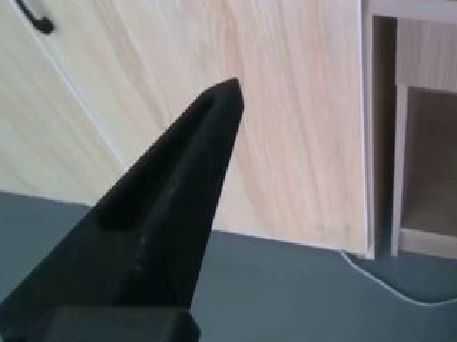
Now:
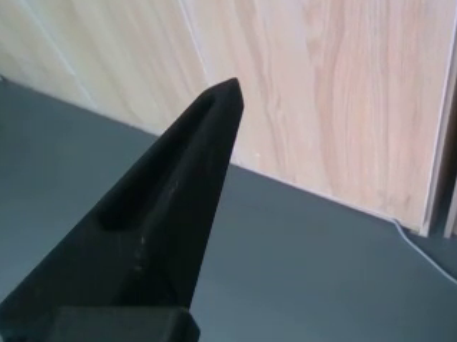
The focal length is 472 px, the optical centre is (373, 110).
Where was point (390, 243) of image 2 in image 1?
[337, 274]
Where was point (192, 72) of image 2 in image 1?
[86, 133]
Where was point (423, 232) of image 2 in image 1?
[369, 255]
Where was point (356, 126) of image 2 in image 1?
[278, 166]
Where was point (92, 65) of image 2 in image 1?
out of view
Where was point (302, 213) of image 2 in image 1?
[241, 259]
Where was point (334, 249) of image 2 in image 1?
[280, 291]
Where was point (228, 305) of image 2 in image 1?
out of view
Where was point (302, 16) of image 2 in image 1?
[196, 64]
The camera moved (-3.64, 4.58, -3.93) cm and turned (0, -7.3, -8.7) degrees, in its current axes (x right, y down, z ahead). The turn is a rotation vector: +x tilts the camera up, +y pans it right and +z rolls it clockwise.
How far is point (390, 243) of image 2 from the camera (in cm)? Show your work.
Match in image 1: (337, 274)
Lens distortion: small
With the camera's turn undone = (337, 274) rotated by (0, 7.3, 8.7) degrees = (373, 270)
Parallax in y = 270 - 243 = 27 px
Pixels from centre = 270 - 110 = 160 px
Depth = (focal length × move down - pixels from centre × move ahead) / parallax = (472 × 4.58 - 160 × (-3.93)) / 27 = (2161.76 - (-628.8)) / 27 = 2790.56 / 27 = 103.4 cm
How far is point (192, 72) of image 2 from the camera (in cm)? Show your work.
Match in image 1: (86, 133)
Lens distortion: small
With the camera's turn undone = (86, 133) rotated by (0, 7.3, 8.7) degrees = (162, 95)
Parallax in x = 162 - 192 = -30 px
Pixels from centre = 162 - 373 = -211 px
Depth = (focal length × move right - pixels from centre × move ahead) / parallax = (472 × (-3.64) - (-211) × (-3.93)) / (-30) = (-1718.08 - 829.23) / (-30) = -2547.31 / (-30) = 84.9 cm
